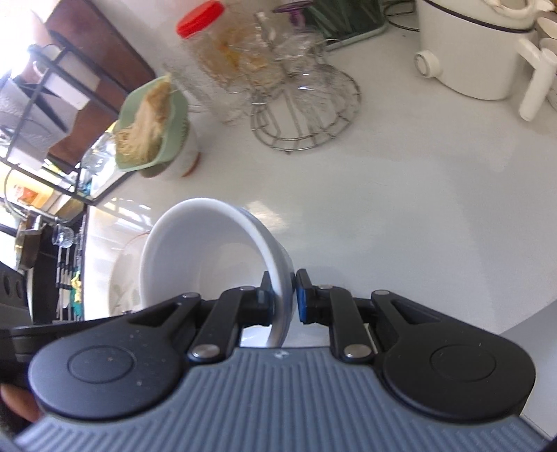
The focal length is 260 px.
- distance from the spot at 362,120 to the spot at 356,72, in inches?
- ~4.0 in
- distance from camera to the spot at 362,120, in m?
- 0.313 m.
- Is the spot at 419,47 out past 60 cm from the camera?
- no
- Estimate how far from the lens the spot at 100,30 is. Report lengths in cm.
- Close to 27.8 cm.
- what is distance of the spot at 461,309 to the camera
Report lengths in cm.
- The spot at 461,309 sits about 19.7 cm away.
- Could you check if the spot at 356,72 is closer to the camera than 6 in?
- no
